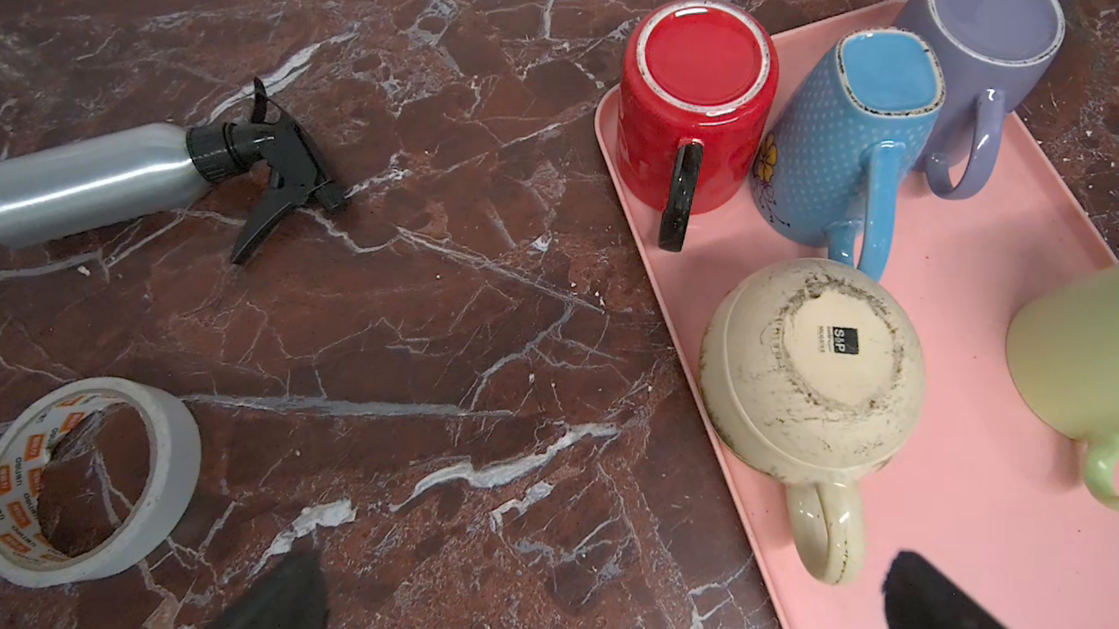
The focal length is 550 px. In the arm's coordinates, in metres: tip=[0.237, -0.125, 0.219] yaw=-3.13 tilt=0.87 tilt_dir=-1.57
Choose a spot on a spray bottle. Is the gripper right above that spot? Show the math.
Spray bottle: at (83, 181)
Where the gripper would land: (602, 548)
Error right in the image ≈ -0.296 m
Error up in the image ≈ 0.182 m
Image right, in the arm's axes = (cos(yaw), sin(yaw)) = (cos(-3.13), sin(-3.13)) = (-1.000, -0.012)
Image up, in the arm's axes = (-sin(yaw), cos(yaw)) = (0.012, -1.000)
Move = error right × image right + error up × image up = -0.296 × (-1.000, -0.012) + 0.182 × (0.012, -1.000) = (0.298, -0.178) m
Target = tip + move = (0.237, -0.125) + (0.298, -0.178) = (0.535, -0.303) m
Length of the move = √(0.298² + (-0.178)²) = 0.347 m
Lined up (within 0.02 m)? 0.347 ≥ 0.02, so no
